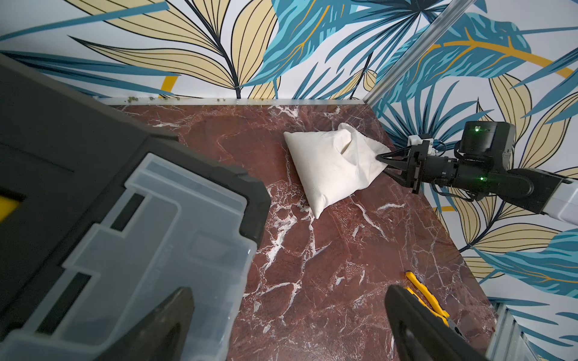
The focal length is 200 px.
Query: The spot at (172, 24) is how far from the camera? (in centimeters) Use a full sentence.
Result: The distance between the lens and the spot at (172, 24) is 30.6 centimeters.
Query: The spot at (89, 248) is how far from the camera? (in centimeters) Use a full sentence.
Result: The distance between the lens and the spot at (89, 248) is 11.2 centimeters.
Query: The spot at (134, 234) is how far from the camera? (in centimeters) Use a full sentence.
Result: The distance between the lens and the spot at (134, 234) is 12.3 centimeters.
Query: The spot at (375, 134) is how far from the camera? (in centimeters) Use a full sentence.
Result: The distance between the lens and the spot at (375, 134) is 68.3 centimeters.
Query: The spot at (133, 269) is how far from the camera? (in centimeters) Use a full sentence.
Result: The distance between the lens and the spot at (133, 269) is 11.6 centimeters.
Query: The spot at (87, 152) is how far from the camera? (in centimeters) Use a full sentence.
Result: The distance between the lens and the spot at (87, 152) is 13.2 centimeters.
